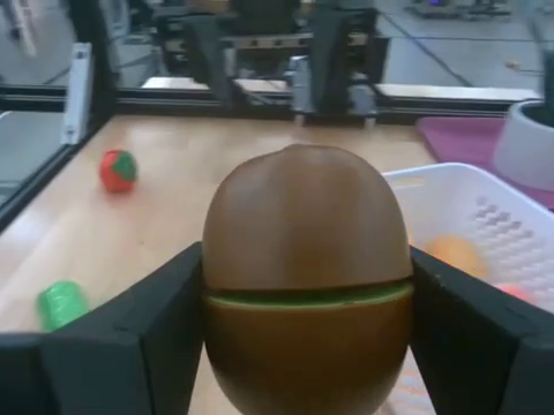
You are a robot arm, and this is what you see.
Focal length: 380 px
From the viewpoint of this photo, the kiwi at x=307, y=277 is 77 mm away.
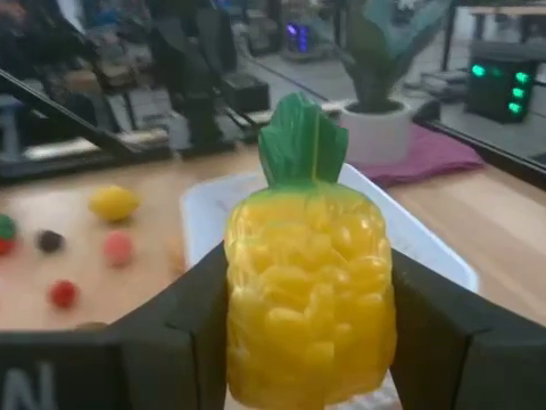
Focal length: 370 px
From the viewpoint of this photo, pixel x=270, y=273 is 81 mm away.
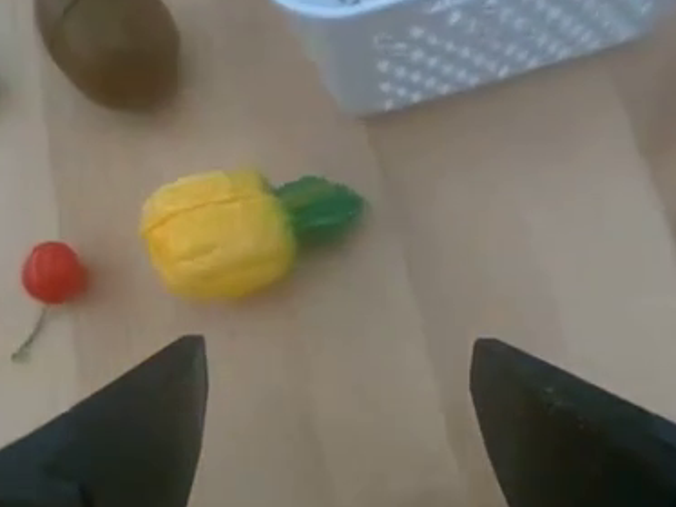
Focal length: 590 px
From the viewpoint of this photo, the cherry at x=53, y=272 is 232 mm away.
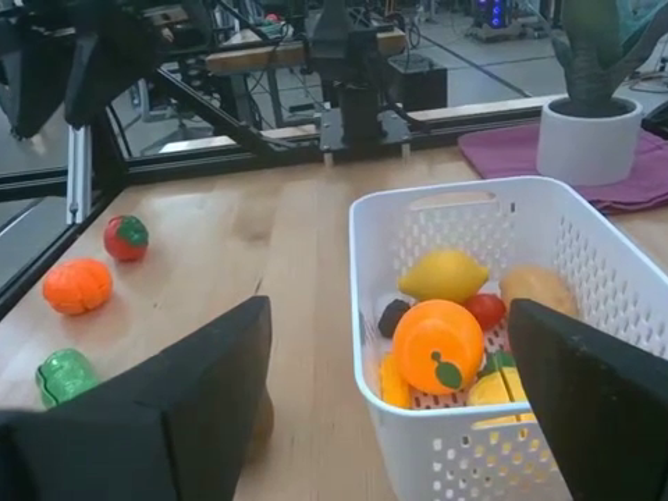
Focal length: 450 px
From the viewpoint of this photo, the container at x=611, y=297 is 250 mm away.
